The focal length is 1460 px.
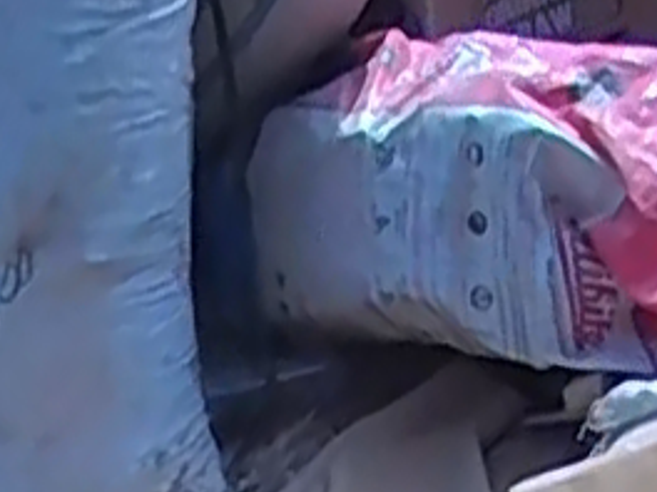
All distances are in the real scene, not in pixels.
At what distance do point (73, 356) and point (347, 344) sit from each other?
0.359 m

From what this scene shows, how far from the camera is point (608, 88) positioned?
1.677 meters

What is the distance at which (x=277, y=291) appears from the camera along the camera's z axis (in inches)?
72.57

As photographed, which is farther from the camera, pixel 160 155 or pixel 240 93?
pixel 240 93

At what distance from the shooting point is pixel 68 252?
5.160 ft

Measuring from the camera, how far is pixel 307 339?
1842 mm

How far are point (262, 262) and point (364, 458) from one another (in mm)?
302

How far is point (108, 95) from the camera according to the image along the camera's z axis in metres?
1.572

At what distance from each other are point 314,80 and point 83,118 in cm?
39.9

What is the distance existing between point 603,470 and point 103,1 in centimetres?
74.7

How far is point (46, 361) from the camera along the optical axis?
1.600 meters

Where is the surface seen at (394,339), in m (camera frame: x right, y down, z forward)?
(0.081, 0.113, 1.777)

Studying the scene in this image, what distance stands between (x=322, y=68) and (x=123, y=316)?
17.84 inches

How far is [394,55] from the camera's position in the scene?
6.140 feet

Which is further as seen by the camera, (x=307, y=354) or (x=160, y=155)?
(x=307, y=354)

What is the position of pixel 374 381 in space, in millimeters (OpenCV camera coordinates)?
(58, 166, 1805)

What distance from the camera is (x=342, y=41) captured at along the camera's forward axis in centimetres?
188.9

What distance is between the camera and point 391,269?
5.631 feet

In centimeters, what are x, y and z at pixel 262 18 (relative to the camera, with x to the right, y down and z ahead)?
(-8.0, -27.8, 178.7)

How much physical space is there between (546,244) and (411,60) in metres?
0.355
